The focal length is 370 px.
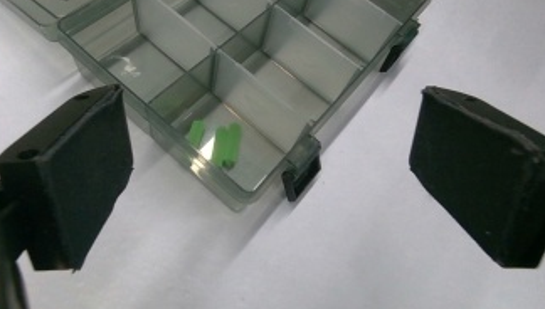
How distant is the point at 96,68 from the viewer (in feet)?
0.547

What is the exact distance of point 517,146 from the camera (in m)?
0.073

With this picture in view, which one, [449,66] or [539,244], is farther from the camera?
[449,66]

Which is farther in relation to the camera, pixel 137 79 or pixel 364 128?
pixel 364 128

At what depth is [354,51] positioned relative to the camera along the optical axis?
25.6cm

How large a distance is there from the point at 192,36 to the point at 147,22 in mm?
42

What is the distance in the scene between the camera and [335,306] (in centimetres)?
18.6

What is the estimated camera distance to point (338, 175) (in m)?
0.216

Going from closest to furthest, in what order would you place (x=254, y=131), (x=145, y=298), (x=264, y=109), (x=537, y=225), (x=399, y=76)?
(x=537, y=225) → (x=145, y=298) → (x=264, y=109) → (x=254, y=131) → (x=399, y=76)

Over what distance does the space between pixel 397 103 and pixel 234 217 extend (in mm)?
136

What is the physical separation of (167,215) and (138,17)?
121 mm

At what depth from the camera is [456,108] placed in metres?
0.087

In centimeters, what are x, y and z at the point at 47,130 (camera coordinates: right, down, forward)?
(-4.6, -0.5, 7.2)

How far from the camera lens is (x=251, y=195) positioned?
15.7 cm

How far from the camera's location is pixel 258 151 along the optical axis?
0.691ft

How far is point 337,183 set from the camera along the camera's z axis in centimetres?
21.4

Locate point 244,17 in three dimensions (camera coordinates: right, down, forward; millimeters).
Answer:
(-18, -88, 228)

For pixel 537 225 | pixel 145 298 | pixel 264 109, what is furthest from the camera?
pixel 264 109

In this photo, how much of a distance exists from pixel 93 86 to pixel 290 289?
157 millimetres

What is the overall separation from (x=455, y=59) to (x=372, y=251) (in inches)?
6.59

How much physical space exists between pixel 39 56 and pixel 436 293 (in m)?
0.261

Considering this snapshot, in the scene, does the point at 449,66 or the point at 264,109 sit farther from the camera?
the point at 449,66

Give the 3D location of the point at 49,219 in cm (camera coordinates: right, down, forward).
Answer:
(-4.3, 1.3, 6.8)
